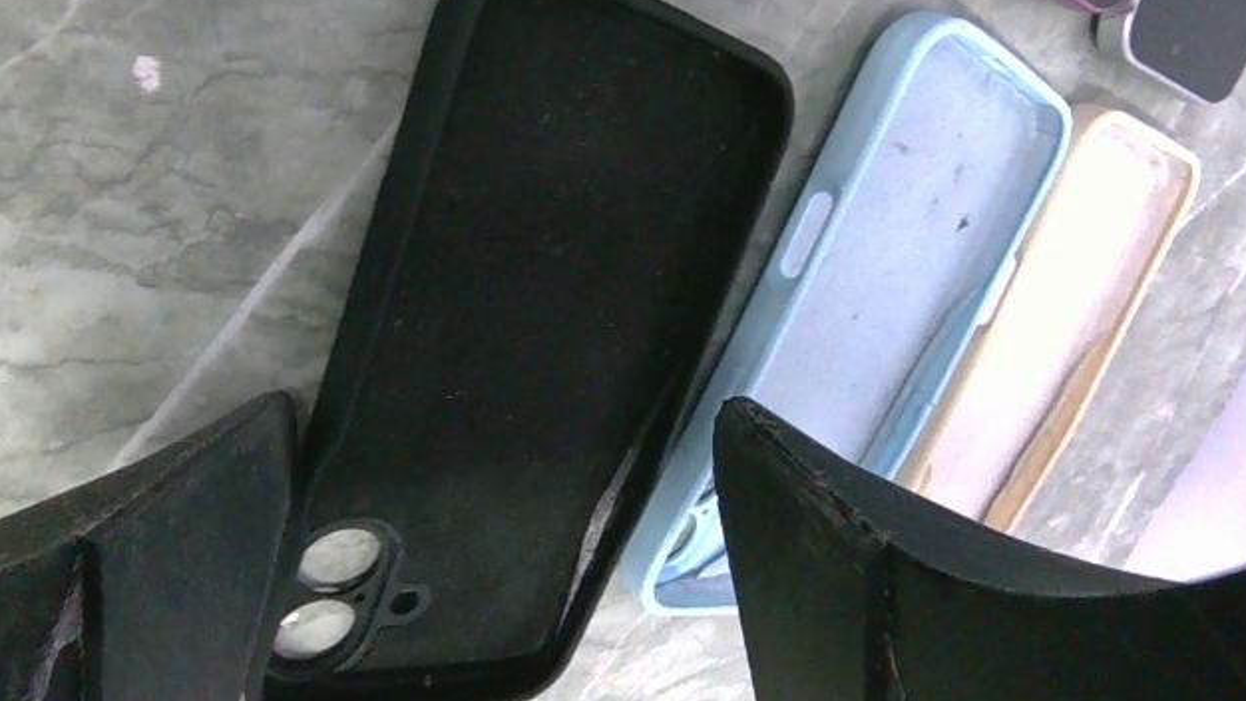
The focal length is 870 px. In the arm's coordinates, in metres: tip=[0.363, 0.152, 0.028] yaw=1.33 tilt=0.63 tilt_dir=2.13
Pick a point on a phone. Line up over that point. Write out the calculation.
Phone: at (1187, 36)
Going straight down, the gripper lands at: (467, 369)
Error right in the picture ~ 0.207 m
Error up in the picture ~ 0.048 m
Picture right, in the arm's axes = (cos(yaw), sin(yaw)) = (cos(1.33), sin(1.33)) = (0.238, 0.971)
Picture up, in the arm's axes = (-sin(yaw), cos(yaw)) = (-0.971, 0.238)
Move = error right * picture right + error up * picture up = 0.207 * (0.238, 0.971) + 0.048 * (-0.971, 0.238) = (0.003, 0.212) m
New position = tip + move = (0.363, 0.152) + (0.003, 0.212) = (0.366, 0.364) m
Length of the move = sqrt(0.003**2 + 0.212**2) = 0.212 m
Lined up already (within 0.02 m)? 0.212 >= 0.02, so no
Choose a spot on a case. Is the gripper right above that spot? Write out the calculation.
Case: at (594, 128)
Going straight down, the gripper lands at: (467, 369)
Error right in the picture ~ 0.025 m
Error up in the picture ~ 0.043 m
Picture right, in the arm's axes = (cos(yaw), sin(yaw)) = (cos(1.33), sin(1.33)) = (0.238, 0.971)
Picture up, in the arm's axes = (-sin(yaw), cos(yaw)) = (-0.971, 0.238)
Move = error right * picture right + error up * picture up = 0.025 * (0.238, 0.971) + 0.043 * (-0.971, 0.238) = (-0.036, 0.035) m
New position = tip + move = (0.363, 0.152) + (-0.036, 0.035) = (0.327, 0.187) m
Length of the move = sqrt((-0.036)**2 + 0.035**2) = 0.050 m
Lined up (within 0.02 m)? 0.050 >= 0.02, so no
